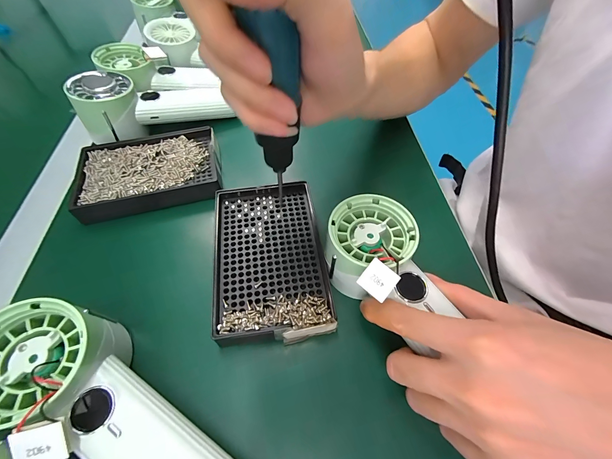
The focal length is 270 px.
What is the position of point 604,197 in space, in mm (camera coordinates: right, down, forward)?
(218, -23, 200)

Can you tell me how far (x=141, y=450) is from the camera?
145 mm

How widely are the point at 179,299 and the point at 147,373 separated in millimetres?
59

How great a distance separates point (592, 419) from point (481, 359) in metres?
0.04

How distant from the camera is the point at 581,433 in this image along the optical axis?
0.11m

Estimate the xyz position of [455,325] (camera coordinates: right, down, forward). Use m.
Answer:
(0.079, 0.051, 0.145)

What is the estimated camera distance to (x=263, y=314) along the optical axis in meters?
0.21

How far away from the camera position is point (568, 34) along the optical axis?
0.606ft

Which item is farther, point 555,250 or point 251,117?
point 555,250

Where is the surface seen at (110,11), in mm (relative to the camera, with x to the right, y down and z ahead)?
(-928, -1032, 1295)

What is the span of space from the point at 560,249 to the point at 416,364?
193 mm

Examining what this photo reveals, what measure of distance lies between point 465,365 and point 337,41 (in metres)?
0.17

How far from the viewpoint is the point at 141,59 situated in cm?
34.7

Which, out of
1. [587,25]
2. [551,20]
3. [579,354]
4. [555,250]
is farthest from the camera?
[555,250]

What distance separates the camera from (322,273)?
0.23 meters

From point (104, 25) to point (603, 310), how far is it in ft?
6.23

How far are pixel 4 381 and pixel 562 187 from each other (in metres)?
0.39

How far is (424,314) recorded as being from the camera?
162mm

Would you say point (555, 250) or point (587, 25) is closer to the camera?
point (587, 25)

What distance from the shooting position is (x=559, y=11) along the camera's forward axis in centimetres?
19.6

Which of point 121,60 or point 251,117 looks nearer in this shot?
point 251,117

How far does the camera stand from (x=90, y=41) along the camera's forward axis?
1204mm

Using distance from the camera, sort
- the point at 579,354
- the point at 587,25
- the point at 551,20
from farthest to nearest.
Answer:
the point at 551,20
the point at 587,25
the point at 579,354
